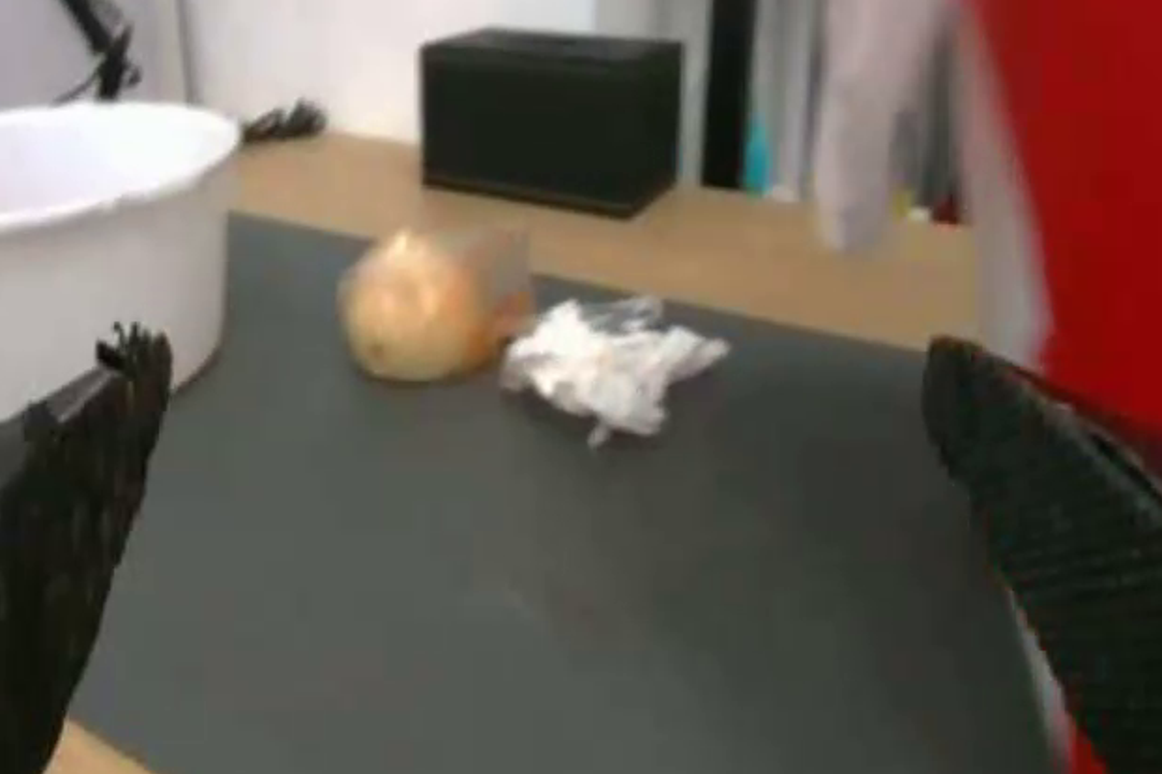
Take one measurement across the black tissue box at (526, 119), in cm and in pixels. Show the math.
Real size: about 22.3 cm
Opposite edges: (421, 112), (678, 131)
Apparent size = sqrt((678 - 421)^2 + (131 - 112)^2) = 258 px
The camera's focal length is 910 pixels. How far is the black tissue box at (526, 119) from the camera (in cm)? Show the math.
Distance from the camera = focal length * real size / apparent size = 910 * 22.3 / 258 = 78.7 cm
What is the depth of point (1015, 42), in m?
0.20
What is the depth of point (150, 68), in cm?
111.2
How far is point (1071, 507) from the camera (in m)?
0.10
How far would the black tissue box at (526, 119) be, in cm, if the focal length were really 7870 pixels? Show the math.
Distance from the camera = focal length * real size / apparent size = 7870 * 22.3 / 258 = 680.2 cm
